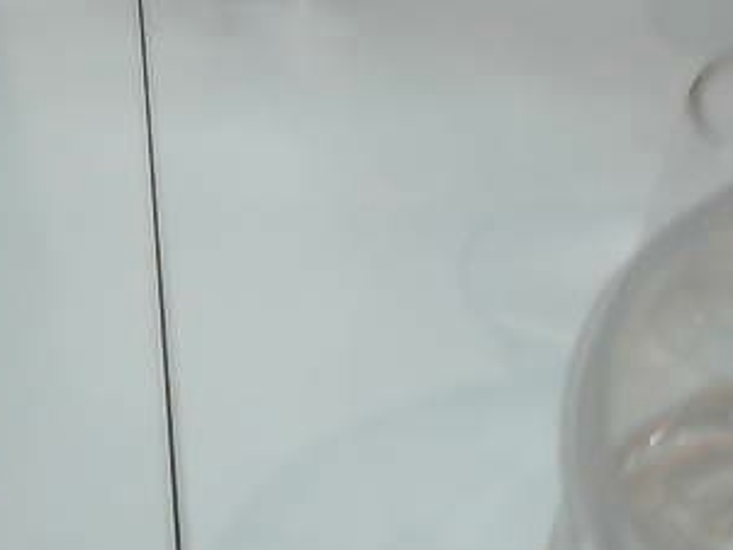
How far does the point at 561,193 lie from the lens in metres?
0.314

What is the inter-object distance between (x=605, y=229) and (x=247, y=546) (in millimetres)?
136

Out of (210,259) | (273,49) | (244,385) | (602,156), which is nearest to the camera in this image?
(244,385)

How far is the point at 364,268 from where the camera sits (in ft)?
0.937

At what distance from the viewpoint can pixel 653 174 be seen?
323 millimetres

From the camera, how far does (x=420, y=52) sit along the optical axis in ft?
1.180

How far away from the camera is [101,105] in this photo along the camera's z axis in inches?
12.81

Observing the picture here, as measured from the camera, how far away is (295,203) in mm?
301

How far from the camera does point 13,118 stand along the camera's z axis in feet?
1.040

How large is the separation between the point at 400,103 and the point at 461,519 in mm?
146

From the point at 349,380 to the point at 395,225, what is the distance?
0.056m

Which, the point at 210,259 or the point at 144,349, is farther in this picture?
the point at 210,259

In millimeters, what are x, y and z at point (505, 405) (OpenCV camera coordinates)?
(31, 30, 258)

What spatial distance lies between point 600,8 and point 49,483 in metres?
0.253

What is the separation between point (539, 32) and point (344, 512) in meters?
0.200

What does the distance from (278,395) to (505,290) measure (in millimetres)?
67

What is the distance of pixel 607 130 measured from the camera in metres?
0.337

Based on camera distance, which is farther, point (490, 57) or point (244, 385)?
point (490, 57)

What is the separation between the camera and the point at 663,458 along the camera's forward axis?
22.7 centimetres

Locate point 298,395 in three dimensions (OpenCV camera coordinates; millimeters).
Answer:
(-16, 28, 254)

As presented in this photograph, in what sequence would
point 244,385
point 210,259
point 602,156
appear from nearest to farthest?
1. point 244,385
2. point 210,259
3. point 602,156

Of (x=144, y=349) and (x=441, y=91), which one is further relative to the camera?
(x=441, y=91)

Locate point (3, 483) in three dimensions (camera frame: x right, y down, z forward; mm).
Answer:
(-77, 44, 229)
